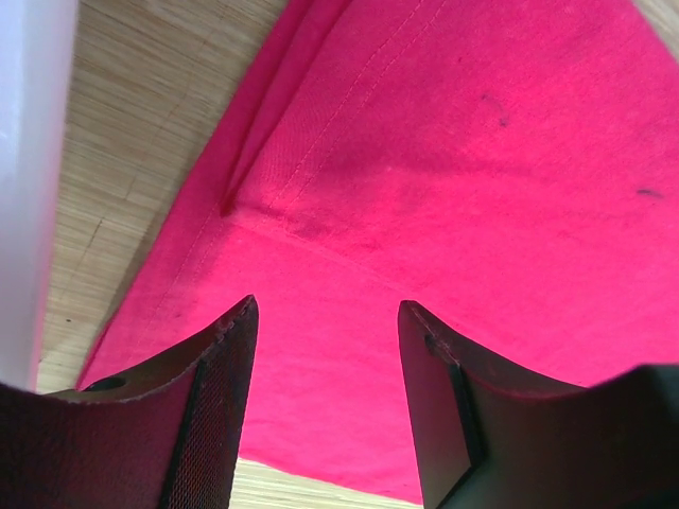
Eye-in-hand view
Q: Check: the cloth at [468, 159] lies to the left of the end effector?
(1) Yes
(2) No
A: (2) No
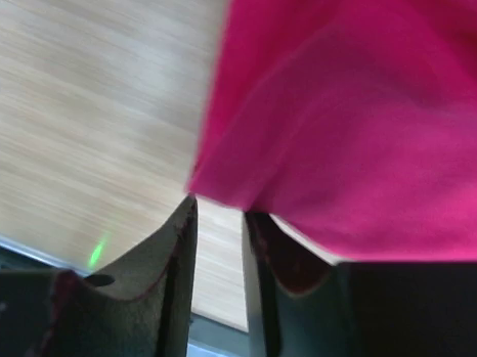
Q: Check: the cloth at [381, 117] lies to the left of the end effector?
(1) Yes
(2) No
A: (2) No
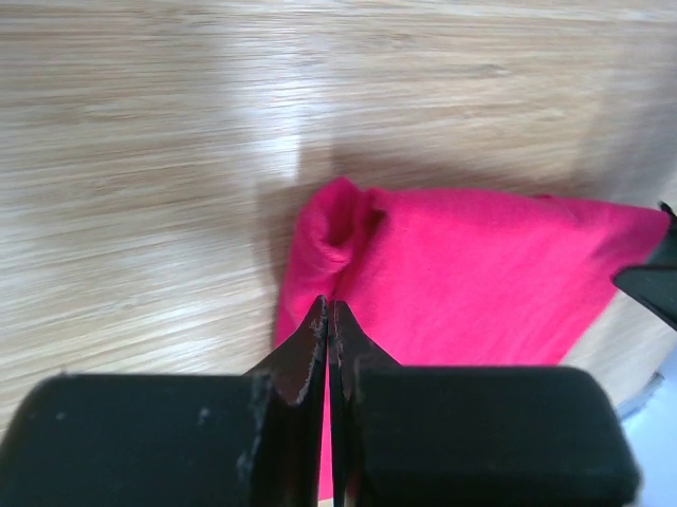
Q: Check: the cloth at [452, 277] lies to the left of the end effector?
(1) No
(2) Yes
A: (1) No
